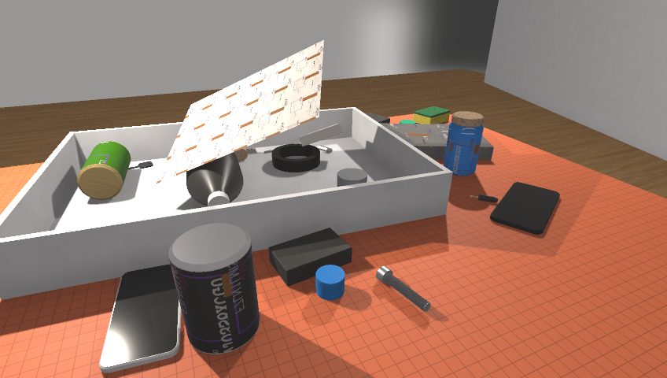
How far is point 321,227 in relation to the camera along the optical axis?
54.5cm

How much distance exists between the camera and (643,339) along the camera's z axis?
1.287ft

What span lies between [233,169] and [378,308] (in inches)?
12.38

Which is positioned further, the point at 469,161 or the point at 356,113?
the point at 356,113

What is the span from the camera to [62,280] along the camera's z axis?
453mm

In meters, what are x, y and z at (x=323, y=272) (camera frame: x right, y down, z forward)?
(-0.012, 0.099, 0.446)

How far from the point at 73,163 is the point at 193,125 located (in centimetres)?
24.5

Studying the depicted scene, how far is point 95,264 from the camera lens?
0.457m

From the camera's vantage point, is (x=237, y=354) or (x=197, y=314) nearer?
(x=197, y=314)

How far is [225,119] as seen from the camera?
63.2cm

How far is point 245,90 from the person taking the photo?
0.663m

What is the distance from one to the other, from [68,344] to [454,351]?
15.29 inches

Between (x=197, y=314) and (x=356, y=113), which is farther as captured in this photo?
(x=356, y=113)

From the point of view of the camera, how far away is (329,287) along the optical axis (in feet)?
1.416

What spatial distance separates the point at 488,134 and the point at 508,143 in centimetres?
7.2

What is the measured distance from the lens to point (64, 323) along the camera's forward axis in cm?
40.8

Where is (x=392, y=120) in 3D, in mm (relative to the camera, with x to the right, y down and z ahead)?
(168, -192, 1071)
